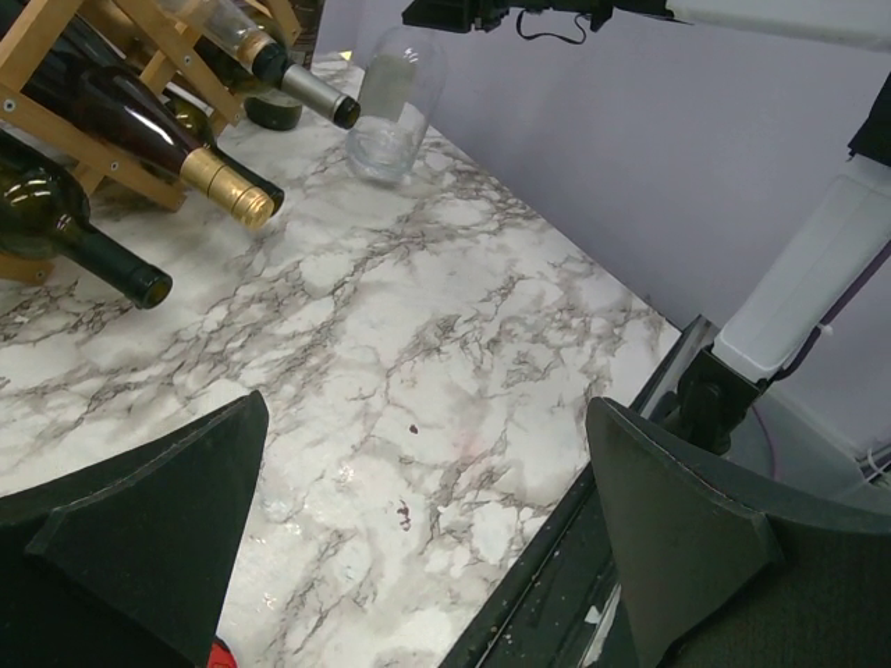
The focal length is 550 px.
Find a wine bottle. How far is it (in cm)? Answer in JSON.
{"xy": [224, 24], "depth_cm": 39.5}
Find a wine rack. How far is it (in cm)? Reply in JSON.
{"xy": [35, 31], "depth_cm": 33.5}
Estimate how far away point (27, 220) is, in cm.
36.3
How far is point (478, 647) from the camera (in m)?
0.395
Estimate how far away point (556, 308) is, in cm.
70.1
